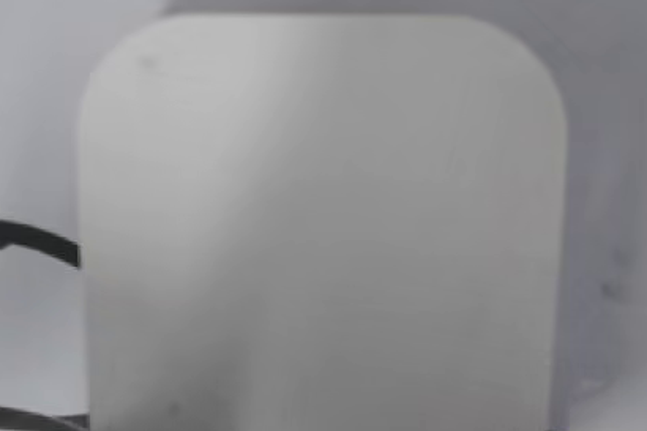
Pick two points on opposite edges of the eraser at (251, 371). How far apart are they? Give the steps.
Real size ≈ 5.8 cm
Opposite edges: (90, 371), (551, 371)
Size in the image = 551 - 90 = 461 px
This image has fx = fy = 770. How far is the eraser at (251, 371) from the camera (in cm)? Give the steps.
Depth = focal length × real size / size in the image = 770 × 5.8 / 461 = 9.7 cm
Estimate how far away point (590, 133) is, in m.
0.125
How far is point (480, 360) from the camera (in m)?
0.096
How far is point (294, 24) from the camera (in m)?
0.090
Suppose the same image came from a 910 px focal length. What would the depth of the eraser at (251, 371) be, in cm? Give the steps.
Depth = focal length × real size / size in the image = 910 × 5.8 / 461 = 11.4 cm
